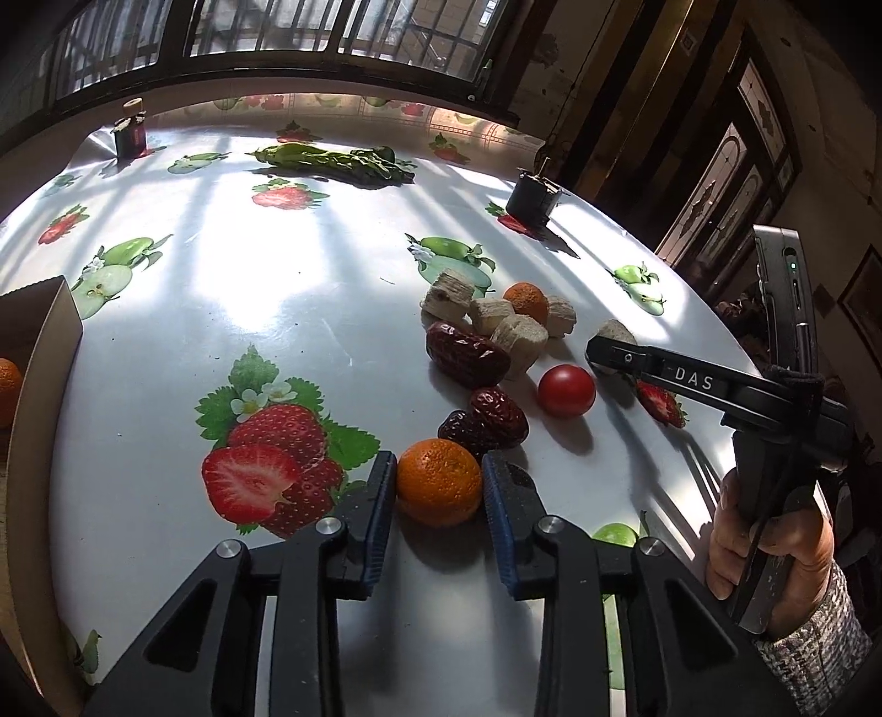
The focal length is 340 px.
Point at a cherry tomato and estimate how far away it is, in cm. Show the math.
Pixel: (568, 391)
Edge pixels: (566, 364), (566, 417)
Size in the image = 417 - 364 = 53 px
Actual size: about 2.8 cm
Distance from the camera = focal length * actual size / size in the image = 340 * 2.8 / 53 = 18.0 cm
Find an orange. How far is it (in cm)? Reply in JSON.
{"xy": [439, 476], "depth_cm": 11.1}
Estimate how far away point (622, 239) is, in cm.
41.6
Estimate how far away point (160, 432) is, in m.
0.105
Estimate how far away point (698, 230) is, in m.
2.067
